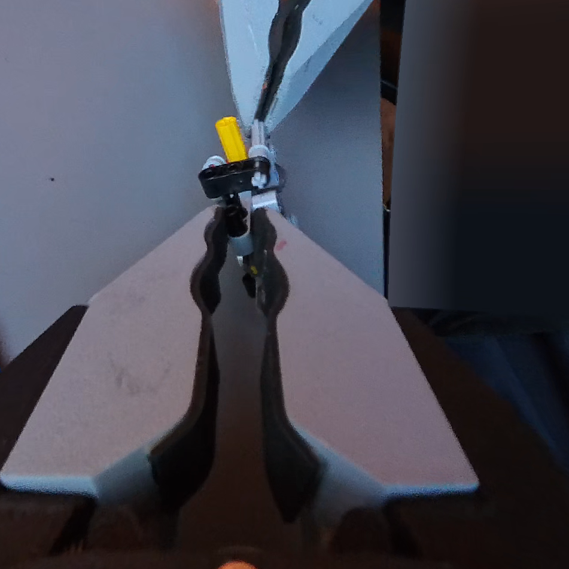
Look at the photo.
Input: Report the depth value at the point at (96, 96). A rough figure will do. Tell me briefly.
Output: Approximately 0.20 meters.
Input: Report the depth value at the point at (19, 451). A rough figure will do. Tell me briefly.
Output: Approximately 0.07 meters.
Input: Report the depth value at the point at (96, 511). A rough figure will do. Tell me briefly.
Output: Approximately 0.06 meters.
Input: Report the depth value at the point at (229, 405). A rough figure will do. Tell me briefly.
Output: Approximately 0.17 meters.
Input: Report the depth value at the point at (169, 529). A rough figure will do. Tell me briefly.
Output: Approximately 0.14 meters.
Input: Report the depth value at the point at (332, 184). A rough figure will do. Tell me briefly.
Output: Approximately 0.26 meters.
